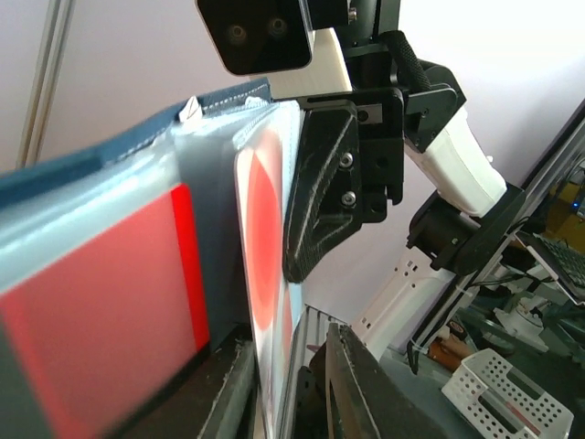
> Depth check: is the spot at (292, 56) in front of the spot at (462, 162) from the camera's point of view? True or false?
True
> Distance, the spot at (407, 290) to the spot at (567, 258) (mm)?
431 mm
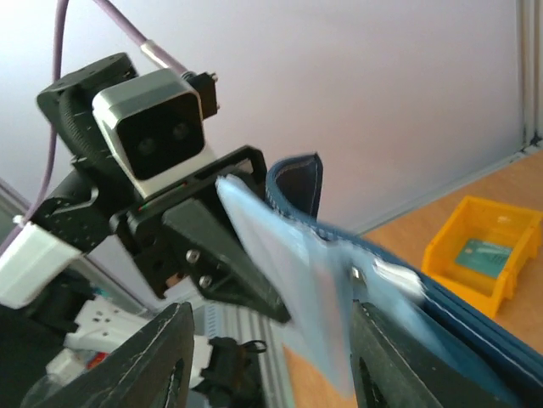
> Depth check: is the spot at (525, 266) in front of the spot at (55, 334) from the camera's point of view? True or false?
False
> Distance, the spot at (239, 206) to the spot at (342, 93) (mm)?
573 mm
